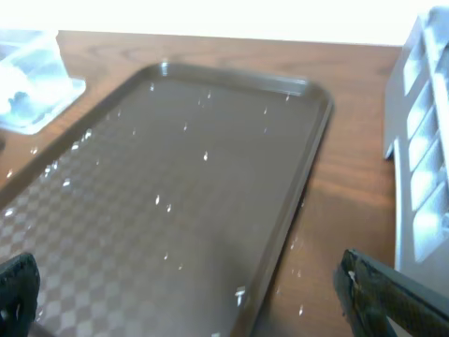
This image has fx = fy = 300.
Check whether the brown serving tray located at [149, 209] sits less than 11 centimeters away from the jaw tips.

no

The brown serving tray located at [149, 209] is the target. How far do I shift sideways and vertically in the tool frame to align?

left by 3.5 centimeters, down by 9.6 centimeters

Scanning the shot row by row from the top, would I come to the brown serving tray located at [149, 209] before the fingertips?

yes

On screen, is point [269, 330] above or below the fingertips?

below

